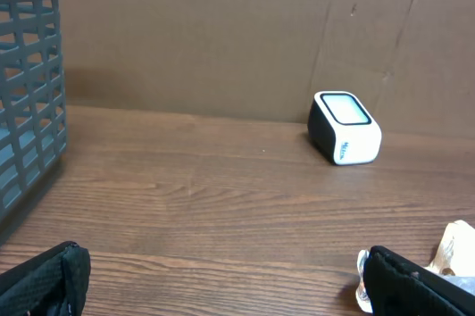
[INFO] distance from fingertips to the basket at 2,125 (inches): 11.0
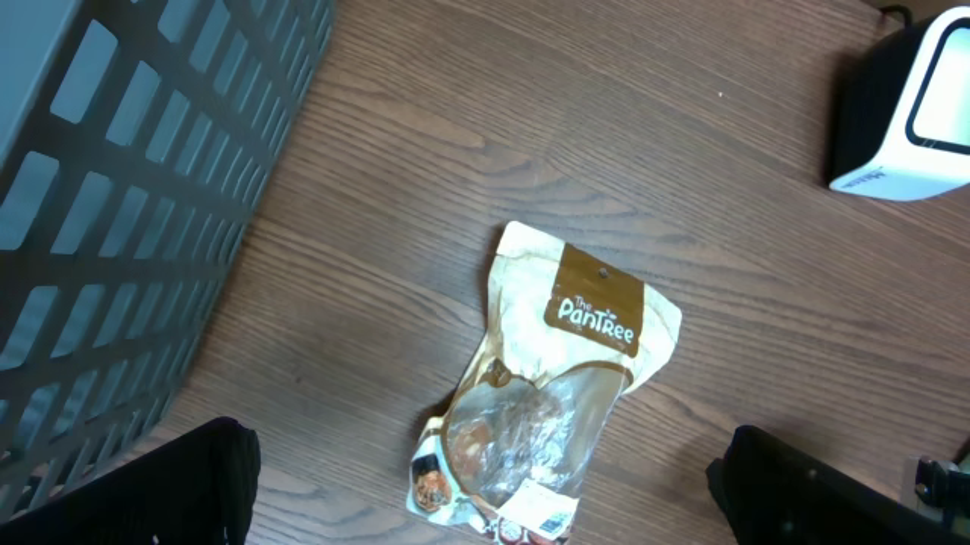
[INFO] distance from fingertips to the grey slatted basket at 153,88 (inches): 6.3
